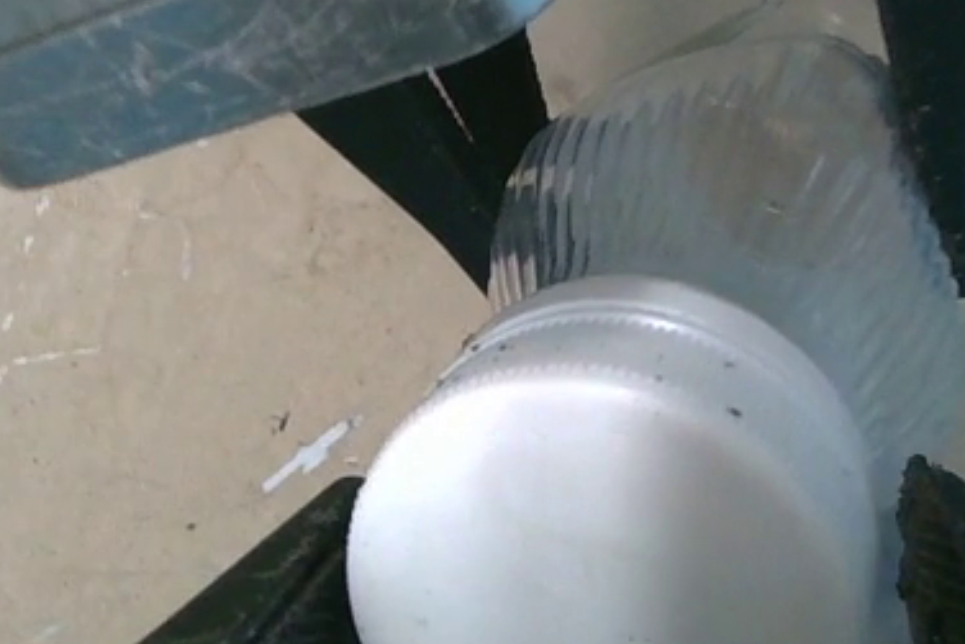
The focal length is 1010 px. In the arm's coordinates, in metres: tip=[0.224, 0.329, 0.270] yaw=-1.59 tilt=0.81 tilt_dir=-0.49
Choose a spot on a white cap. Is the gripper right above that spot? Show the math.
White cap: pixel (614, 537)
Spot straight below the gripper: (644, 526)
Offset right in the image ≈ -0.014 m
Offset up in the image ≈ 0.003 m
Image right, in the arm's axes = (cos(yaw), sin(yaw)) = (cos(-1.59), sin(-1.59)) = (-0.019, -1.000)
Image up, in the arm's axes = (-sin(yaw), cos(yaw)) = (1.000, -0.019)
Move = offset right · image right + offset up · image up = -0.014 · (-0.019, -1.000) + 0.003 · (1.000, -0.019) = (0.003, 0.014) m
Goal = tip + move = (0.224, 0.329) + (0.003, 0.014) = (0.227, 0.343) m
Distance to move = √(0.003² + 0.014²) = 0.014 m
Lined up (within 0.02 m)? 0.014 < 0.02, so yes
